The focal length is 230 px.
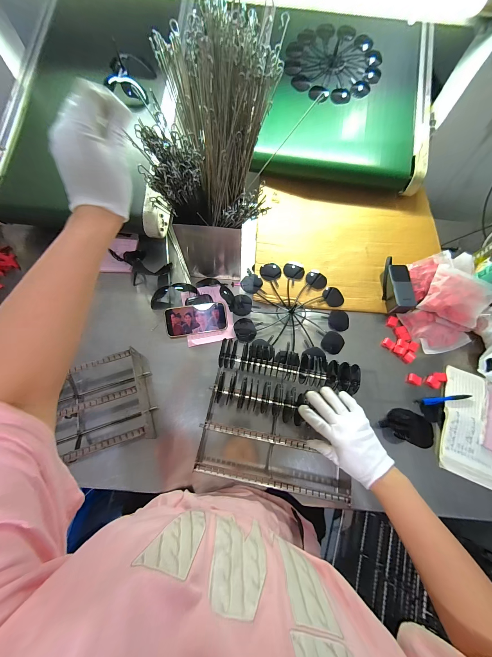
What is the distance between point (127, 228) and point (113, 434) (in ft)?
1.904

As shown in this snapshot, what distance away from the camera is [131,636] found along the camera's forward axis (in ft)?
0.518

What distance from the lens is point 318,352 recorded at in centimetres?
59.5

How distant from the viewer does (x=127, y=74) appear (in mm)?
640

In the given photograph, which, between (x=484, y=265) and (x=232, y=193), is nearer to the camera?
(x=232, y=193)

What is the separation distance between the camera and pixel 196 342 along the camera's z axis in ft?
1.967

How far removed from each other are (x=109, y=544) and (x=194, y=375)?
2.183ft

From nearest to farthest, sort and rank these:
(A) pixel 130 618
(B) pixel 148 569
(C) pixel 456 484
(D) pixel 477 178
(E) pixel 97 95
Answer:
(A) pixel 130 618 → (B) pixel 148 569 → (E) pixel 97 95 → (C) pixel 456 484 → (D) pixel 477 178

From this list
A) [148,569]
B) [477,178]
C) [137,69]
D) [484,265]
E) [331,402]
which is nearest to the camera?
[148,569]

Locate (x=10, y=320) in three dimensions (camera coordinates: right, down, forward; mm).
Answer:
(-230, -7, 221)

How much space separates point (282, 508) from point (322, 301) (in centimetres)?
50.0

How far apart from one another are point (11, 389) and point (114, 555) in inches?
7.26

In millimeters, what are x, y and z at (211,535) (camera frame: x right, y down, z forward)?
(-40, 241, 264)

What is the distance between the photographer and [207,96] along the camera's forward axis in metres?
0.381

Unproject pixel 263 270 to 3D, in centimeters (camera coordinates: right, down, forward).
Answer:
(6.1, -20.4, 79.4)

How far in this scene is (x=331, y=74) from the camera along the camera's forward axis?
73.7 cm

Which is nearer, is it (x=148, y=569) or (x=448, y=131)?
(x=148, y=569)

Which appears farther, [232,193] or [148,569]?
[232,193]

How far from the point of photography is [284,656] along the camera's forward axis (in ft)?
0.606

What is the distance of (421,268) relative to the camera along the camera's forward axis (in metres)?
0.633

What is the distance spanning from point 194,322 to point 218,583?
1.544ft

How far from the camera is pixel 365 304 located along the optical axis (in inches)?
25.35

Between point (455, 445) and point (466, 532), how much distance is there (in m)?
1.203
